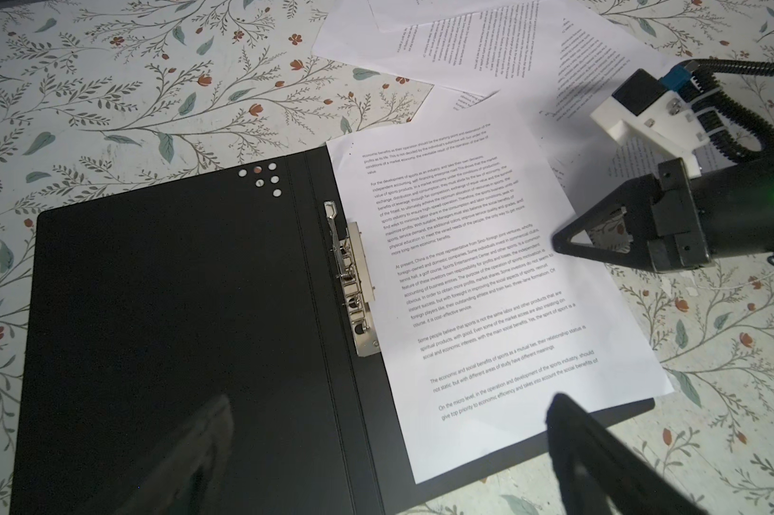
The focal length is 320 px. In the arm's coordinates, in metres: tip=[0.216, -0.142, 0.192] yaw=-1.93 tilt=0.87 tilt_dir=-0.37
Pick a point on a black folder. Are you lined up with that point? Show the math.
Black folder: at (221, 342)
Going straight down, the gripper lands at: (381, 392)
Offset right in the picture ≈ -0.135 m
Offset up in the picture ≈ 0.036 m
Picture right, in the arm's axes = (cos(yaw), sin(yaw)) = (cos(-1.93), sin(-1.93)) = (-0.352, -0.936)
Picture up, in the arm's axes = (-sin(yaw), cos(yaw)) = (0.936, -0.352)
Move = offset right × picture right + offset up × picture up = -0.135 × (-0.352, -0.936) + 0.036 × (0.936, -0.352) = (0.081, 0.114) m
Goal = tip + move = (0.216, -0.142) + (0.081, 0.114) = (0.297, -0.028) m
Distance to move = √(0.081² + 0.114²) = 0.140 m
Lined up (within 0.02 m)? 0.140 ≥ 0.02, so no
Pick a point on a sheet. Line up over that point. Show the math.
Sheet: at (506, 324)
Going straight down, the gripper lands at: (381, 392)
Offset right in the picture ≈ 0.110 m
Offset up in the picture ≈ 0.050 m
Picture right, in the arm's axes = (cos(yaw), sin(yaw)) = (cos(-1.93), sin(-1.93)) = (-0.352, -0.936)
Picture up, in the arm's axes = (-sin(yaw), cos(yaw)) = (0.936, -0.352)
Move = offset right × picture right + offset up × picture up = 0.110 × (-0.352, -0.936) + 0.050 × (0.936, -0.352) = (0.008, -0.121) m
Goal = tip + move = (0.216, -0.142) + (0.008, -0.121) = (0.224, -0.263) m
Distance to move = √(0.008² + (-0.121)²) = 0.121 m
Lined up to begin with (within 0.02 m)? 0.121 ≥ 0.02, so no
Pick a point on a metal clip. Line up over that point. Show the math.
Metal clip: at (347, 249)
Going straight down, the gripper lands at: (381, 392)
Offset right in the picture ≈ -0.031 m
Offset up in the picture ≈ 0.111 m
Picture right, in the arm's axes = (cos(yaw), sin(yaw)) = (cos(-1.93), sin(-1.93)) = (-0.352, -0.936)
Picture up, in the arm's axes = (-sin(yaw), cos(yaw)) = (0.936, -0.352)
Move = offset right × picture right + offset up × picture up = -0.031 × (-0.352, -0.936) + 0.111 × (0.936, -0.352) = (0.115, -0.010) m
Goal = tip + move = (0.216, -0.142) + (0.115, -0.010) = (0.331, -0.152) m
Distance to move = √(0.115² + (-0.010)²) = 0.115 m
Lined up to begin with (within 0.02 m)? 0.115 ≥ 0.02, so no
